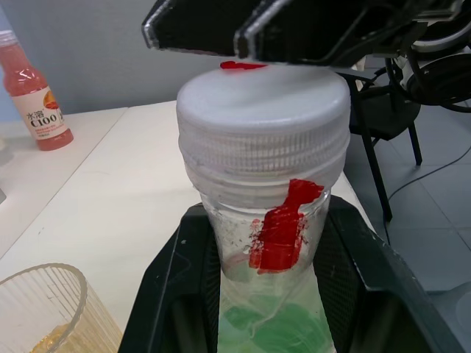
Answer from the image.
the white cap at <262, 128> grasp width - 3.5 centimetres
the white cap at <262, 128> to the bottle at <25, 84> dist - 56.8 centimetres
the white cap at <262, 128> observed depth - 5.2 centimetres
